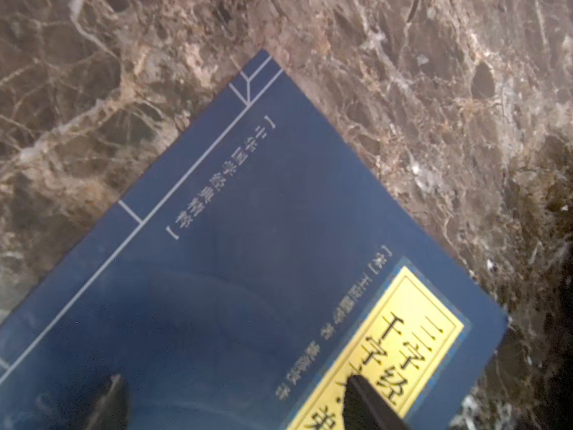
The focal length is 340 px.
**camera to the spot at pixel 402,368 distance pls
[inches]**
Around 5.1 inches.

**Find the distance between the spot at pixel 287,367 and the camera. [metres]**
Around 0.115 metres.

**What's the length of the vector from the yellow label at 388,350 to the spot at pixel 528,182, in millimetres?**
Around 119 millimetres.

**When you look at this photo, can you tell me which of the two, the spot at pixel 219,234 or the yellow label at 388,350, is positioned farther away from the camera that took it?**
The yellow label at 388,350.

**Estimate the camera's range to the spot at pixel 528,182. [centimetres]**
Around 18.8 centimetres.

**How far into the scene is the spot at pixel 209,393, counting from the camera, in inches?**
Around 4.1 inches.

